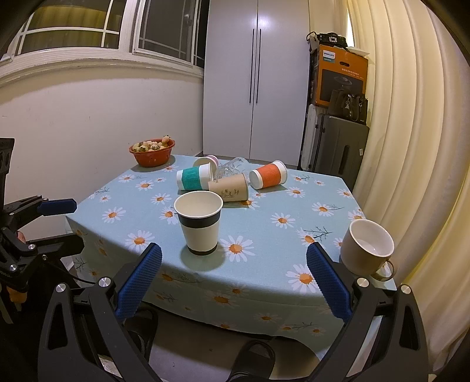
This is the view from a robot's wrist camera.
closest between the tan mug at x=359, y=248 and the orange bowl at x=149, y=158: tan mug
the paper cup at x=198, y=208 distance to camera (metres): 0.289
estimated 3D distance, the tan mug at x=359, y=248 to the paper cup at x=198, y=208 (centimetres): 26.7
